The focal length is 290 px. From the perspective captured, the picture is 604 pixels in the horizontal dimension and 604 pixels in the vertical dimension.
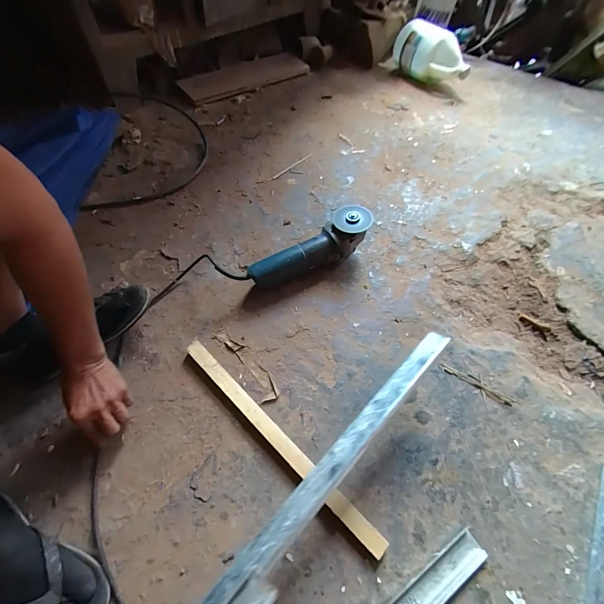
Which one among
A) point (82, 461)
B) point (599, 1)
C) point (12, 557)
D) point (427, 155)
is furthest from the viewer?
point (599, 1)

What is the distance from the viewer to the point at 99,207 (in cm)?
74.0

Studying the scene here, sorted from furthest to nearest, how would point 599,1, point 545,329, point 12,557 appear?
point 599,1, point 545,329, point 12,557

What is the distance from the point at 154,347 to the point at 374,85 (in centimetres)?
118.7

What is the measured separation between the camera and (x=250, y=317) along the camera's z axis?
0.602 m

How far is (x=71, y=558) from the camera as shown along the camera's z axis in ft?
1.296

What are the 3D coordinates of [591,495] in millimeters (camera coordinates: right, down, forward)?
(456, 305, 462)

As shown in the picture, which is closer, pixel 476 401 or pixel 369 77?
pixel 476 401

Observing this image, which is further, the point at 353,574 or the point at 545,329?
the point at 545,329

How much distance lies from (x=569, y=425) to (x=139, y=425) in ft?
2.443

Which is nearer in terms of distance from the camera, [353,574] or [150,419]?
[353,574]

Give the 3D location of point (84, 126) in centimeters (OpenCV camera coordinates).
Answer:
(-54.1, -43.5, 73.0)

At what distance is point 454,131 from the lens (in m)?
0.943

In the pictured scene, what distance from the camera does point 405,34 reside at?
1.088 metres

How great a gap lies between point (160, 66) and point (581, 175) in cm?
138.7

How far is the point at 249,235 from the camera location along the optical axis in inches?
28.01

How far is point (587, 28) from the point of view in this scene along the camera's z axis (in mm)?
1122

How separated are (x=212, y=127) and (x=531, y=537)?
122.8cm

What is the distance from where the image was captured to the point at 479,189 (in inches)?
30.43

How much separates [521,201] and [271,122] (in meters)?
0.772

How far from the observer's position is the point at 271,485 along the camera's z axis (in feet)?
1.523

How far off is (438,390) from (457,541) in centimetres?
21.9

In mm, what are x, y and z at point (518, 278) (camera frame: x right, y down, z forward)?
(488, -52, 663)
